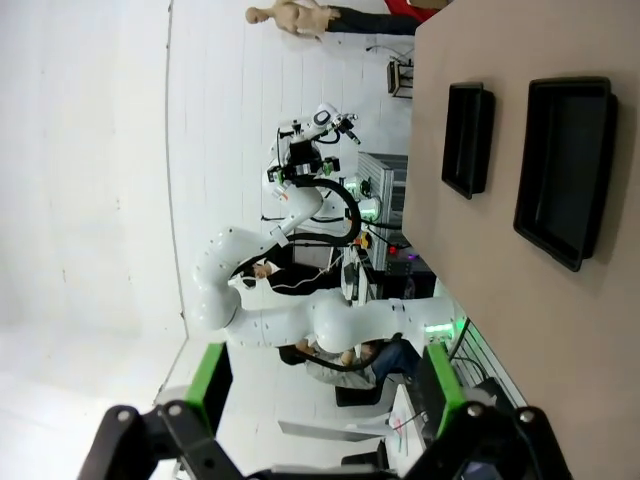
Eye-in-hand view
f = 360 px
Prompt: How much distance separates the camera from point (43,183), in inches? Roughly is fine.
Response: 131 in, roughly.

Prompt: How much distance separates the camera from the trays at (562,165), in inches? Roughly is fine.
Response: 13 in, roughly.

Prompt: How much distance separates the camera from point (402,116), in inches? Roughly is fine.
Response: 134 in, roughly.

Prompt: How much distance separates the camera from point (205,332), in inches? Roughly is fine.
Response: 161 in, roughly.

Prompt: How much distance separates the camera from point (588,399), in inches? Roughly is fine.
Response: 11 in, roughly.

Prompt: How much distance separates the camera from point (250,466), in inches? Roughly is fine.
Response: 99 in, roughly.

